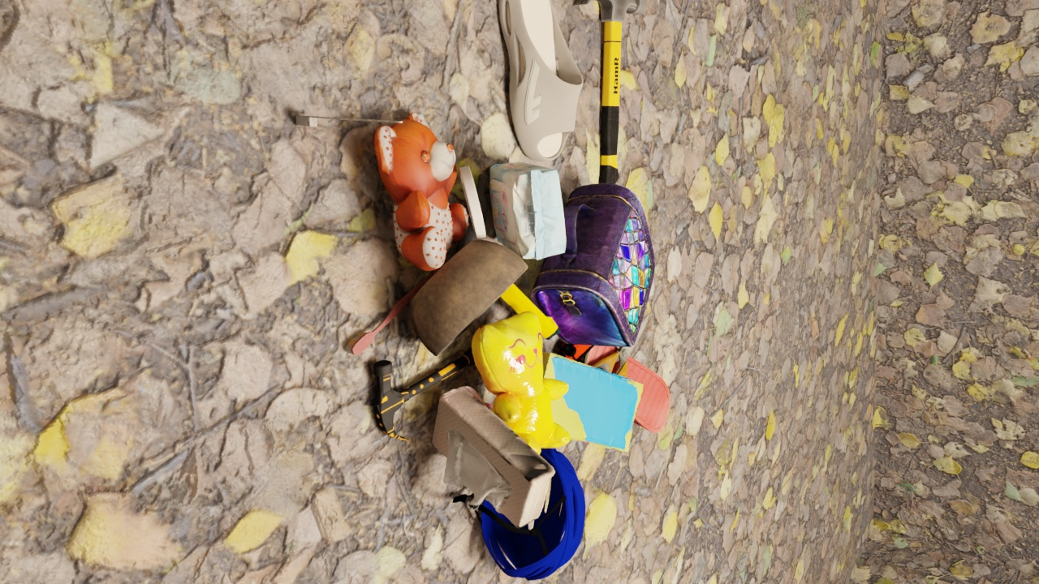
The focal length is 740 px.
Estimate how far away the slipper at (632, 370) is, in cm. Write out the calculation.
Edges: (590, 346), (662, 430)
Real span across the line of sight: about 19.8 cm
Span in pixels = sqrt((662 - 590)^2 + (430 - 346)^2) = 111 px
Depth = focal length * real span / span in pixels = 740 * 19.8 / 111 = 132.0 cm
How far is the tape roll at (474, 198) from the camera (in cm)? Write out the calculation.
Edges: (463, 166), (481, 239)
Real span across the line of sight: about 9.5 cm
Span in pixels = sqrt((481 - 463)^2 + (239 - 166)^2) = 75 px
Depth = focal length * real span / span in pixels = 740 * 9.5 / 75 = 93.7 cm
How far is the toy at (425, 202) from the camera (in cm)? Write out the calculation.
Edges: (406, 118), (441, 265)
Real span across the line of sight: about 18.0 cm
Span in pixels = sqrt((441 - 406)^2 + (265 - 118)^2) = 151 px
Depth = focal length * real span / span in pixels = 740 * 18.0 / 151 = 88.2 cm
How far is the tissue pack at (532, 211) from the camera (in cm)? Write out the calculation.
Edges: (527, 163), (527, 260)
Real span across the line of sight: about 12.9 cm
Span in pixels = 260 - 163 = 97 px
Depth = focal length * real span / span in pixels = 740 * 12.9 / 97 = 98.4 cm
